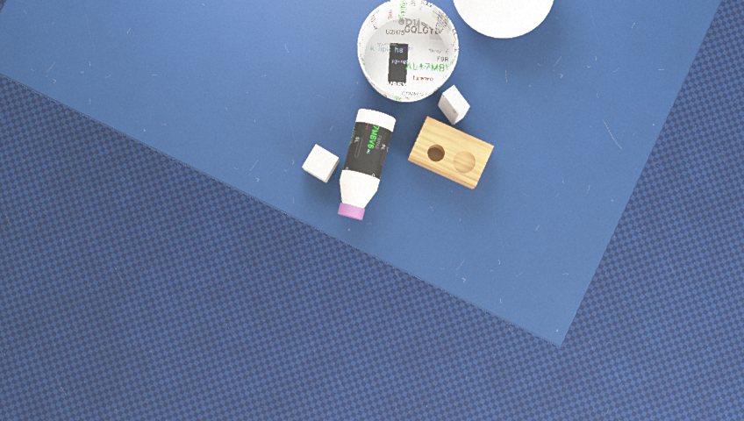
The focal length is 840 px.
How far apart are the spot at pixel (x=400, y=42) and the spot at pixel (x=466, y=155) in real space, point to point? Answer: 16.4 cm
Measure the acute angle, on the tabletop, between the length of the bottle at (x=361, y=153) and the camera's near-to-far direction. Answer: 14 deg
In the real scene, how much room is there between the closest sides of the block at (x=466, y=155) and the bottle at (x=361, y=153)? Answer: 2.7 cm
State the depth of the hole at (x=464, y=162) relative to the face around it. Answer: 0.4 cm
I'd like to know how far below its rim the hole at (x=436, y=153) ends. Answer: 2.5 cm
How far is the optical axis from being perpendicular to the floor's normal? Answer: 86 deg
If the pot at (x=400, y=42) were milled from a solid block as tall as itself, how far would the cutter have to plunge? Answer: 5.7 cm
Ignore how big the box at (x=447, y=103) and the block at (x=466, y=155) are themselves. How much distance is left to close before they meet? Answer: 0.9 cm
